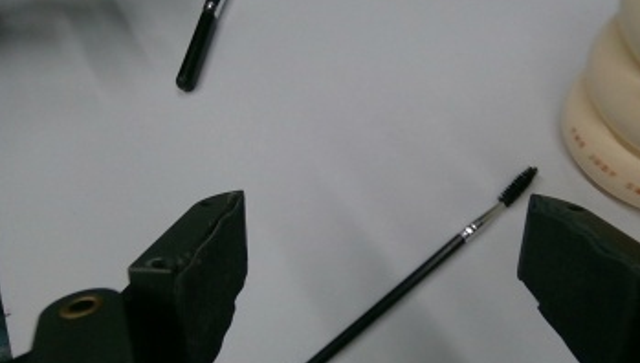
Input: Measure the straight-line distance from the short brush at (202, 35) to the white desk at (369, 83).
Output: 133mm
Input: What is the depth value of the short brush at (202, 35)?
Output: 298mm
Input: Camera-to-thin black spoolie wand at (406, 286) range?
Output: 181mm
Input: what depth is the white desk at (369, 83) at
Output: 256mm
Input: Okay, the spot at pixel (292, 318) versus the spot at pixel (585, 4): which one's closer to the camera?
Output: The spot at pixel (292, 318)
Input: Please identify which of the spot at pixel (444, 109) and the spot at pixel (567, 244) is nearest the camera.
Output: The spot at pixel (567, 244)
